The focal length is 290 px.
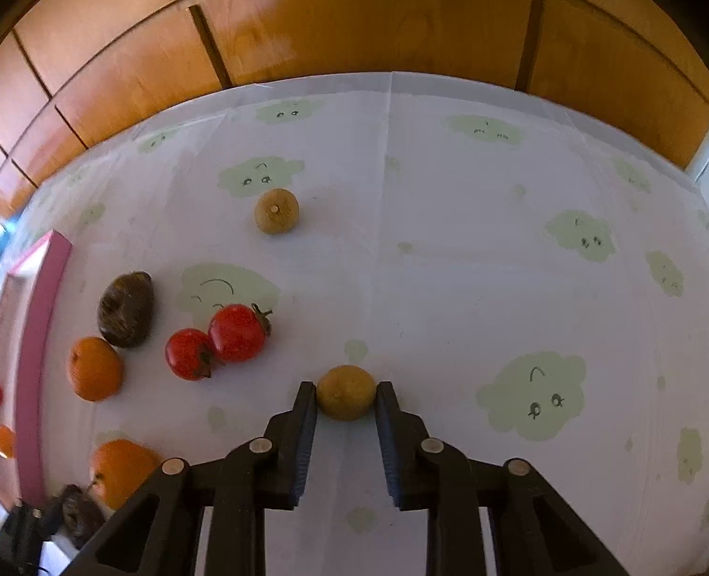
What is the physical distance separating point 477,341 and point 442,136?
160mm

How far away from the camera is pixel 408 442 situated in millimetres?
79

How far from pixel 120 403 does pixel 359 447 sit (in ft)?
0.481

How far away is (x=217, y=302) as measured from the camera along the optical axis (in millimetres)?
150

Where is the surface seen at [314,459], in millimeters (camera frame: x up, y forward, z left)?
(-75, 110, 17)

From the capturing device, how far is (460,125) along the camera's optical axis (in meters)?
0.206

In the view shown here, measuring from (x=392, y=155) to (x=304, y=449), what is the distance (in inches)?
7.35

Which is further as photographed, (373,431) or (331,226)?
(331,226)

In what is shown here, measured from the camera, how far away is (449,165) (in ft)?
0.600

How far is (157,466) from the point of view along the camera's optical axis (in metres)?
0.107

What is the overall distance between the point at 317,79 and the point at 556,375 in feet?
1.134

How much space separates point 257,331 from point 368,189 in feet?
0.361

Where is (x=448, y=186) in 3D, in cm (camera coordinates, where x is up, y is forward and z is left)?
(6.7, 17.4, -6.1)

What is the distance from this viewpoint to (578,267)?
14.2 centimetres

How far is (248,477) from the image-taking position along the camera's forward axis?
0.192 feet

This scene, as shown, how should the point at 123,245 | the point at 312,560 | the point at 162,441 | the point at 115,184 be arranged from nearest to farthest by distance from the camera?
the point at 312,560, the point at 162,441, the point at 123,245, the point at 115,184

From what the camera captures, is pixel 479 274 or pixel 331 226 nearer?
pixel 479 274

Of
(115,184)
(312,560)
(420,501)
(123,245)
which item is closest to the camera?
(420,501)

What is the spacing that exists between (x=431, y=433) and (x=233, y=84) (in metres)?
0.443

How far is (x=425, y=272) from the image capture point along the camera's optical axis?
0.147 m

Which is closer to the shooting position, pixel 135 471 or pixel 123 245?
pixel 135 471

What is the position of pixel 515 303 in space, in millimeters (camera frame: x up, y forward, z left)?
(-7, 136, -84)

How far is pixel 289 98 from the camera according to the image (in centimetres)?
24.7
